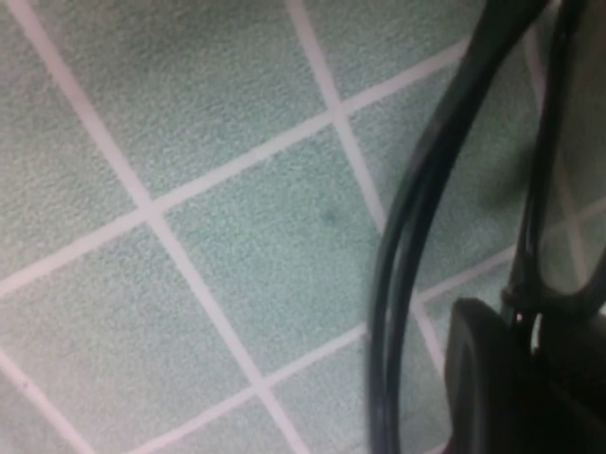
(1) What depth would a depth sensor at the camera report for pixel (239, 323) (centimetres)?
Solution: 12.1
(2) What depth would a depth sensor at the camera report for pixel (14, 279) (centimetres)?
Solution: 10.6
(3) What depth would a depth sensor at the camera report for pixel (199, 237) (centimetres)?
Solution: 11.2
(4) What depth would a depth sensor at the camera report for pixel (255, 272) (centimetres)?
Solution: 11.7
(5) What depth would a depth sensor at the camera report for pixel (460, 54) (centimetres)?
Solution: 11.1
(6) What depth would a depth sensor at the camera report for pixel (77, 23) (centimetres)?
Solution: 9.3
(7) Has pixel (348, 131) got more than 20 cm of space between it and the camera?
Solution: Nope
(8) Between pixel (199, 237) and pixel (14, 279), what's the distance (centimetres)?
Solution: 3.4
